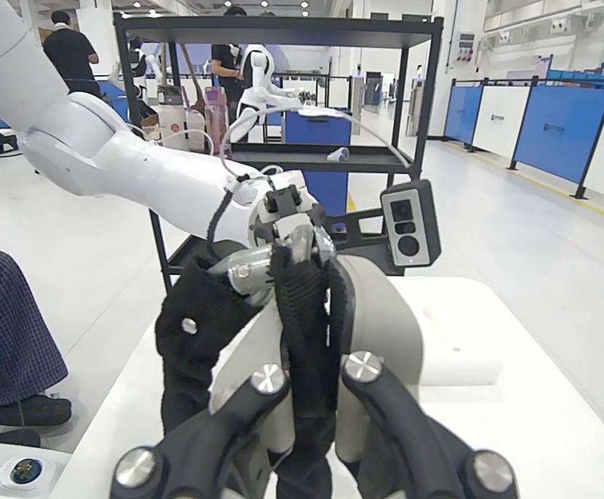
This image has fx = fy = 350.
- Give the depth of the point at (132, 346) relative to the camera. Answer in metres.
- 1.33 m.
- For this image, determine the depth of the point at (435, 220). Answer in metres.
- 0.28 m.
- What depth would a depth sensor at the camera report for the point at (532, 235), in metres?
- 2.48 m.
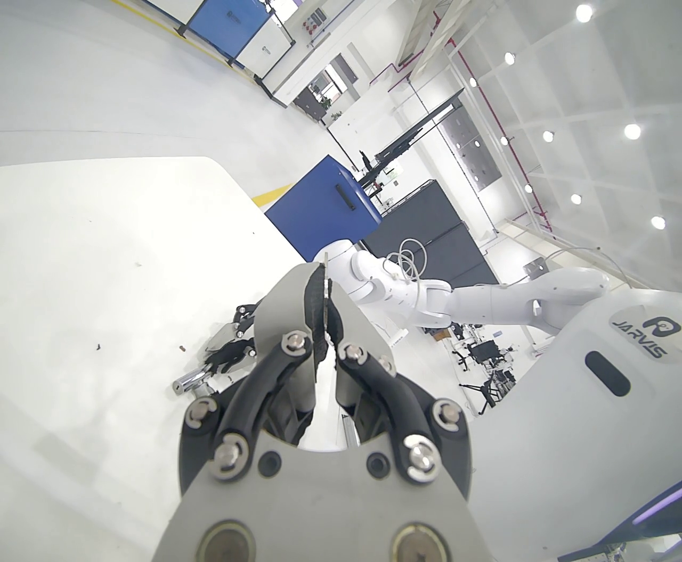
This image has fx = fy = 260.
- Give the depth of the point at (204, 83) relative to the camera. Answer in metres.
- 2.80 m.
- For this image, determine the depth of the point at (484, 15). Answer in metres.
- 3.75 m.
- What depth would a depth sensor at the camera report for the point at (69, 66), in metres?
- 1.25 m.
